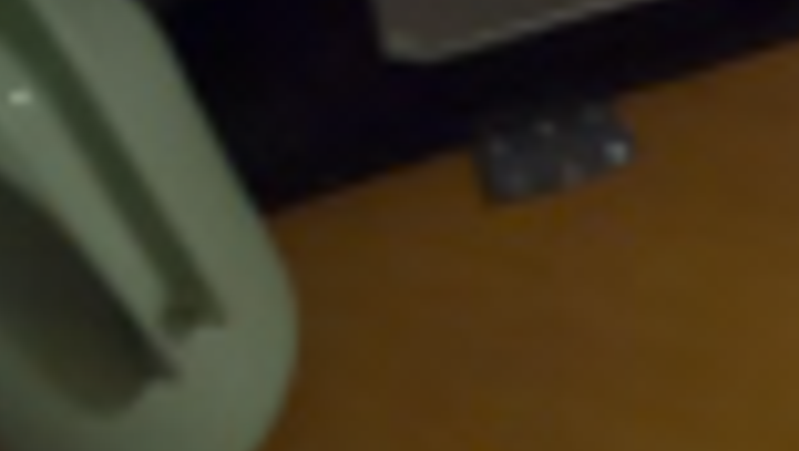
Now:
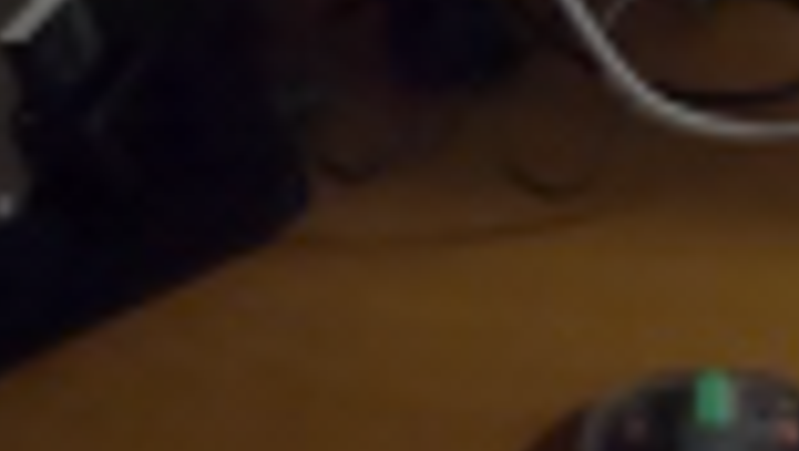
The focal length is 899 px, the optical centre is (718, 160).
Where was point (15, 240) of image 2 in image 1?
[690, 5]
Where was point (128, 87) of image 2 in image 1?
out of view
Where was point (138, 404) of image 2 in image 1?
[785, 96]
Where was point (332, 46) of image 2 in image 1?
out of view
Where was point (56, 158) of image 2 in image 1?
out of view
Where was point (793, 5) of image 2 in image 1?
out of view
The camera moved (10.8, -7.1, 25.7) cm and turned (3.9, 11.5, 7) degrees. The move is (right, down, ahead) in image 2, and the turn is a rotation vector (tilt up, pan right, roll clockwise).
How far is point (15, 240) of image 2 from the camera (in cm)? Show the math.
Same point in image 1: (690, 5)
Lens distortion: too large to triangulate
Depth by eye ≈ 21.8 cm
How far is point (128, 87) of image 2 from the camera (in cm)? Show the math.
Same point in image 1: out of view, so can't triangulate
Depth by eye ≈ 23.2 cm
